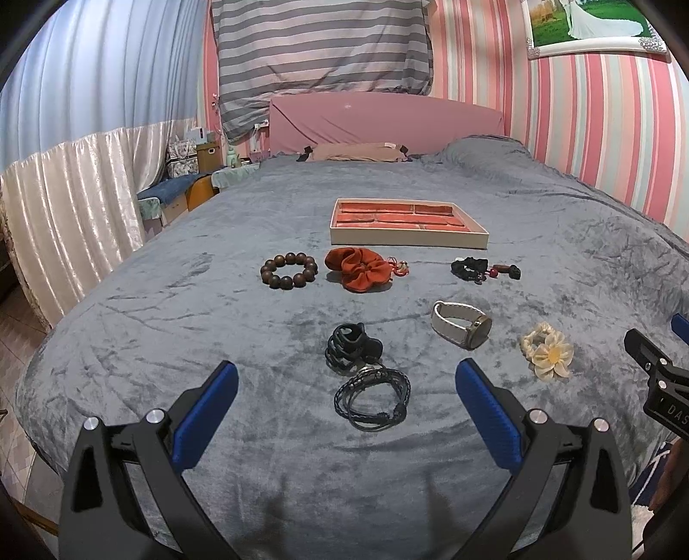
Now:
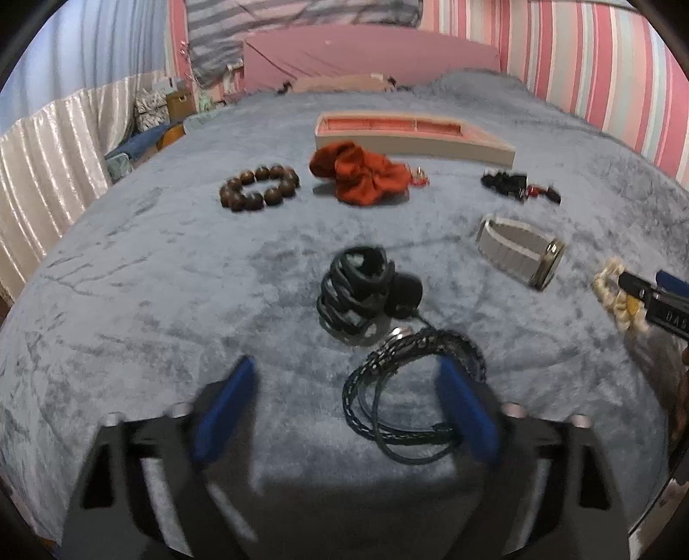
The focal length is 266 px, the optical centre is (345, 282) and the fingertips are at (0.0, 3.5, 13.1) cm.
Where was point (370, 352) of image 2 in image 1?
[350, 378]
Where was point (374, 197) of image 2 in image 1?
[366, 286]
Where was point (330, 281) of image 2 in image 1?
[332, 341]
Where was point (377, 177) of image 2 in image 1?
[369, 272]
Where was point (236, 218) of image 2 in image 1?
[274, 293]
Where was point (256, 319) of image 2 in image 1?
[290, 359]
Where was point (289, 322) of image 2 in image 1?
[309, 362]
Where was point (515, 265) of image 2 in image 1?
[450, 333]
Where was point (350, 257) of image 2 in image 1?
[342, 329]
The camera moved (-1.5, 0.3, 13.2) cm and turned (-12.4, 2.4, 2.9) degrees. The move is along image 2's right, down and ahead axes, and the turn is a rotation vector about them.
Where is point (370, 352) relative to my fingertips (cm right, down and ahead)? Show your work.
Same point in image 1: (350, 378)
Lens distortion: too large to triangulate
Estimated depth ≈ 13.7 cm
Right of the camera = (x - centre x) · depth / focal length = (370 - 345) · 13.7 / 266 = 1.3 cm
Down from the camera = (y - centre y) · depth / focal length = (352 - 282) · 13.7 / 266 = 3.6 cm
From the fingertips = (right, down, depth) - fingertips = (1.3, 3.6, 13.7) - (0.0, 3.5, 13.1) = (1.3, 0.1, 0.6) cm
Between the fingers? maybe
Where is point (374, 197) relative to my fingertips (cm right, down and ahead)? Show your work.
Same point in image 1: (366, 286)
Lens distortion: too large to triangulate
Estimated depth ≈ 24.0 cm
Right of the camera ≈ 2.7 cm
Down from the camera ≈ -8.0 cm
From the fingertips = (right, down, depth) - fingertips = (2.7, -8.0, 24.0) - (0.0, 3.5, 13.1) = (2.7, -11.5, 10.9) cm
Between the fingers? no
